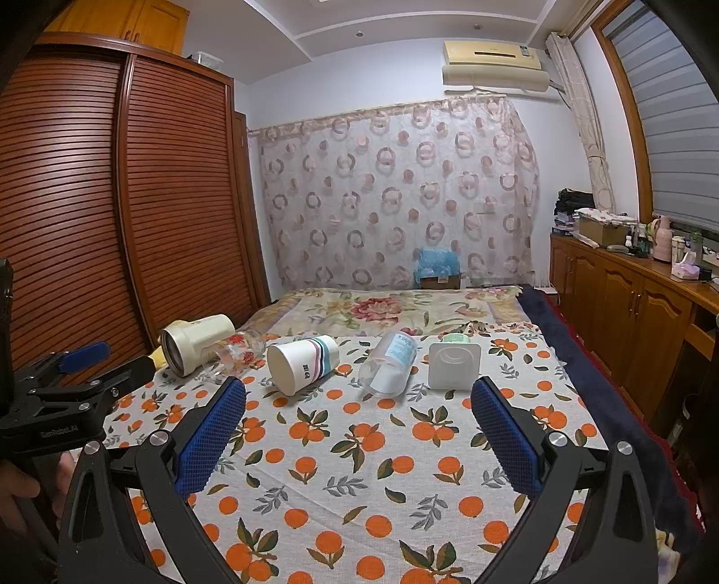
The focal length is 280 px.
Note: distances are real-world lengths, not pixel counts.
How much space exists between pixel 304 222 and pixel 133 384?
231.5 cm

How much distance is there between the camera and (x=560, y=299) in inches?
68.83

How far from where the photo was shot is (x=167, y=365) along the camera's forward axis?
451 millimetres

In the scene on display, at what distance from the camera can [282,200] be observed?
2.26 meters

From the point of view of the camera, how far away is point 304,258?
240.1cm

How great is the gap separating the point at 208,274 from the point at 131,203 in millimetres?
517

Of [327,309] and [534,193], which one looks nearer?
[327,309]

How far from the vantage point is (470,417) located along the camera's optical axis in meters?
0.27

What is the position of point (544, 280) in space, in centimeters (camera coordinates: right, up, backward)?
(155.9, 18.8, -193.9)

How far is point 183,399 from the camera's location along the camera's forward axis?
0.35m

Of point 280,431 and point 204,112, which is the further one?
point 204,112

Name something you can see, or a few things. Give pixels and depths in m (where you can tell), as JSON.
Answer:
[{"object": "cream tumbler", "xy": [196, 343], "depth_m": 0.408}, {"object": "wooden cabinet", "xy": [629, 305]}, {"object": "translucent plastic cup", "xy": [388, 363], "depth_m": 0.312}, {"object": "white square-based cup", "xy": [452, 365], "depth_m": 0.313}, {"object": "white striped paper cup", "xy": [301, 361], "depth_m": 0.336}]

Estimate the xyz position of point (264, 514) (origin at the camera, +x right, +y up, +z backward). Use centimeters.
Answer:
(-8.2, -18.4, -17.8)

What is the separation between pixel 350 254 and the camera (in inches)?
90.40

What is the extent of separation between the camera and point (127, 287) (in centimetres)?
74.1

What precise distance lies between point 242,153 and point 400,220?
57.44 inches

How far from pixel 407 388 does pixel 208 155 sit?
53.89 inches
